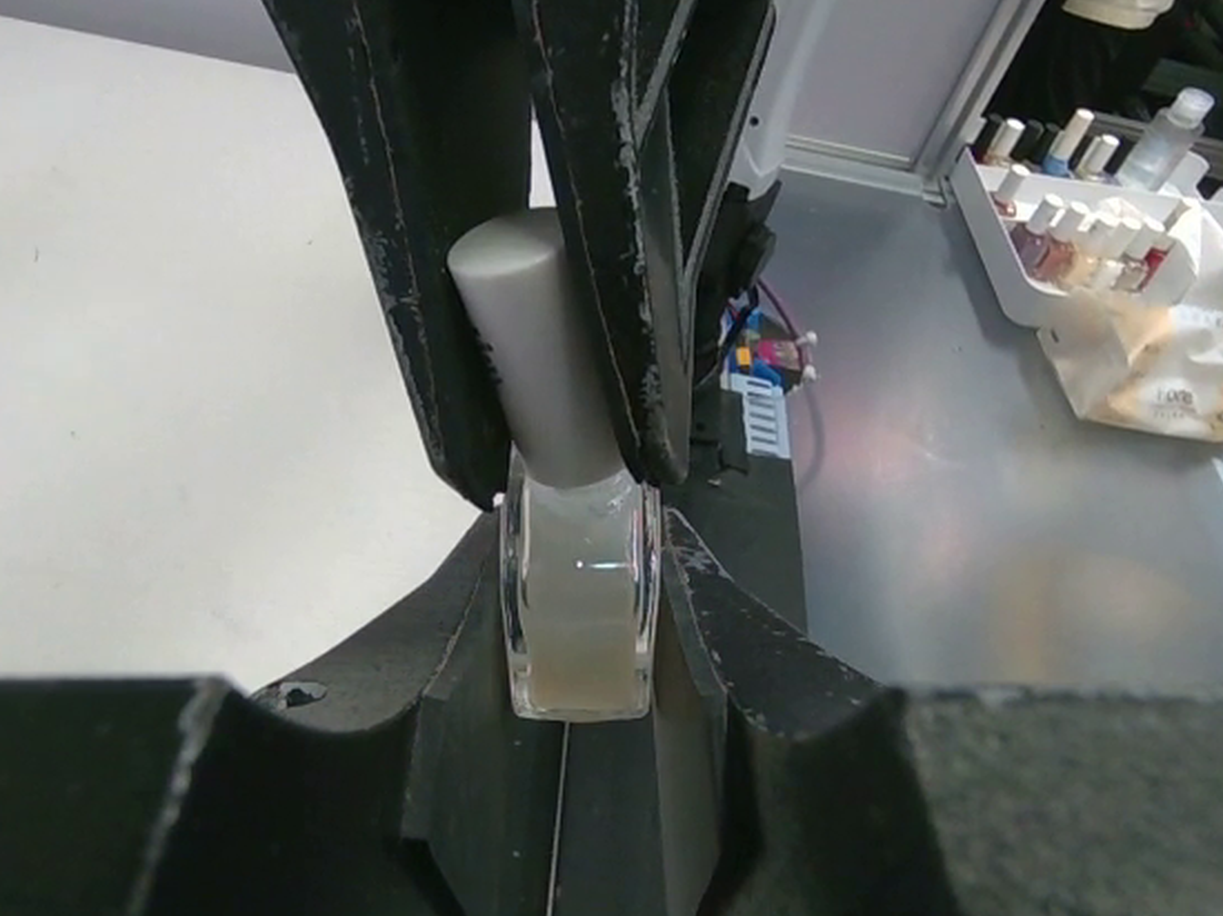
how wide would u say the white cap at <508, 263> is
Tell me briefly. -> The estimated width of the white cap at <508, 263> is 1.1 cm.
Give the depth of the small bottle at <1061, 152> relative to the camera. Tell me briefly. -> The small bottle at <1061, 152> sits 80.0 cm from the camera.
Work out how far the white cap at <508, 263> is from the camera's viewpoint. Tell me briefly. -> The z-distance from the camera to the white cap at <508, 263> is 9.4 cm.
